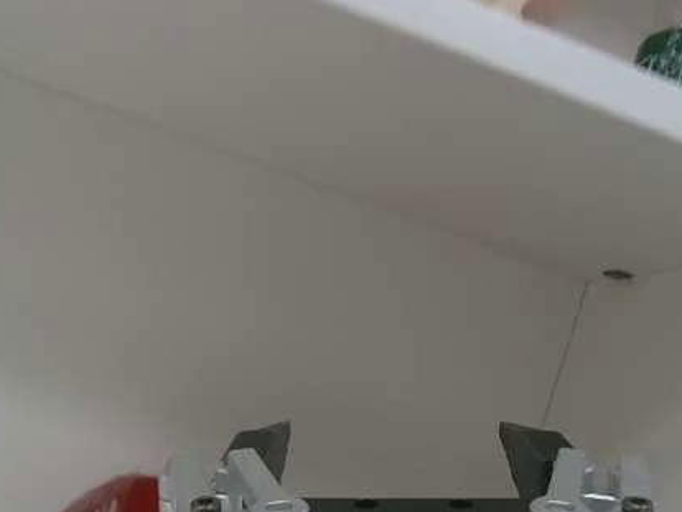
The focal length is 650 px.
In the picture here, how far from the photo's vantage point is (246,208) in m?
0.427

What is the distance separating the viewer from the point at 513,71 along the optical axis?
20.0 cm

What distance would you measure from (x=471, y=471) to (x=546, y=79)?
300mm

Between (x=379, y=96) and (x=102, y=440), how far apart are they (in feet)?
0.941

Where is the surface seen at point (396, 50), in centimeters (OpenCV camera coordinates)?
(1.8, -6.6, 21.2)

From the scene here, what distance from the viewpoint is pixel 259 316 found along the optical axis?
0.421m

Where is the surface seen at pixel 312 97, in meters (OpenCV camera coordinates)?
(-0.012, -0.067, 0.280)

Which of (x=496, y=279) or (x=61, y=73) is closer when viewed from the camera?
(x=61, y=73)

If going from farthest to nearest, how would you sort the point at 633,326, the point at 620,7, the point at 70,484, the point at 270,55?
the point at 620,7
the point at 70,484
the point at 633,326
the point at 270,55

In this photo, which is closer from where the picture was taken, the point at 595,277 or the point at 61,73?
the point at 61,73

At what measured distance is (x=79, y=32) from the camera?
30.1cm

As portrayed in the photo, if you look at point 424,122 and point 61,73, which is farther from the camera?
point 61,73

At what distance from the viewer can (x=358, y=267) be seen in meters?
0.430

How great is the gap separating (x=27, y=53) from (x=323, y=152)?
17.2 cm

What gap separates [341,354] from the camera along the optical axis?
423 millimetres

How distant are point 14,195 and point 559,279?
14.26 inches

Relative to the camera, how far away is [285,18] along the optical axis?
0.218 metres

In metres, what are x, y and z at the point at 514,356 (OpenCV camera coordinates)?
(0.119, 0.069, 0.432)

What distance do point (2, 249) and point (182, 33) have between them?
0.230 metres

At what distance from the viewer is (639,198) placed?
0.858 feet

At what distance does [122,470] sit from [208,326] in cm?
10.5

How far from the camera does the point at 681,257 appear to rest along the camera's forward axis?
0.315m

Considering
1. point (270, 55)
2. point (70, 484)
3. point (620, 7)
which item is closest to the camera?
point (270, 55)
